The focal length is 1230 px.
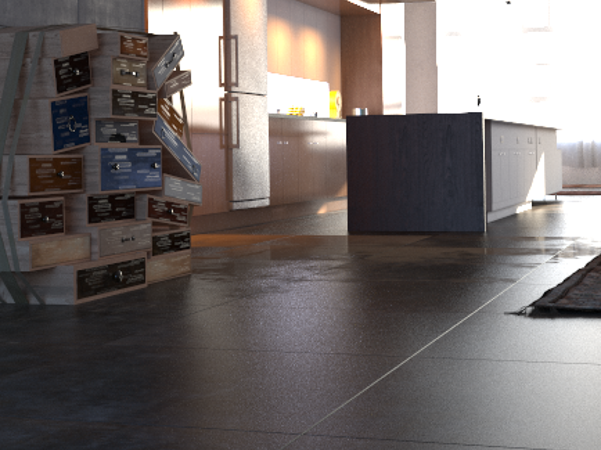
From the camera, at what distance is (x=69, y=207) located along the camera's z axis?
5726 millimetres

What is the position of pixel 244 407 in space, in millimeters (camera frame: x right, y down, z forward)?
(-142, 461, 3137)

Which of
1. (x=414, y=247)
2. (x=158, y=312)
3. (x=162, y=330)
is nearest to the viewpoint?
(x=162, y=330)

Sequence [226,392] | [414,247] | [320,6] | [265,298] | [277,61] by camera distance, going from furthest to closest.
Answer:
[320,6] → [277,61] → [414,247] → [265,298] → [226,392]

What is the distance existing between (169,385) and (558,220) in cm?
825

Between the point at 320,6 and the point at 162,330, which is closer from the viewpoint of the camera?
the point at 162,330

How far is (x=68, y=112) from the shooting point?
18.2 feet

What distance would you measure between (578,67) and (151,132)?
704 inches

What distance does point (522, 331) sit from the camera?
4388mm

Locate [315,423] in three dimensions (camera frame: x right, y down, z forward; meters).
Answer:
(0.03, 0.47, 2.95)

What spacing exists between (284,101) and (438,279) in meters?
8.45

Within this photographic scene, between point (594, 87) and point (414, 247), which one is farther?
point (594, 87)

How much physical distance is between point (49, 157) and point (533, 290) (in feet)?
7.48

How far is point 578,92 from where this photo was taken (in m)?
22.9

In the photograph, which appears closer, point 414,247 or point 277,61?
point 414,247

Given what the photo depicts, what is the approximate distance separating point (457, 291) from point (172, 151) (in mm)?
1784

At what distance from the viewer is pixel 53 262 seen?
5343mm

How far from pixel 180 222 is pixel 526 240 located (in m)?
3.19

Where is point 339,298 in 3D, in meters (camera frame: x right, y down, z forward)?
(0.17, 0.32, 5.46)

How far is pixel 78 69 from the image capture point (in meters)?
5.64

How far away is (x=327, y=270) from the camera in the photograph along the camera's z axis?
6.77 meters

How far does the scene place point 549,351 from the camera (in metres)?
3.96

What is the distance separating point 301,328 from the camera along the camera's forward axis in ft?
14.9
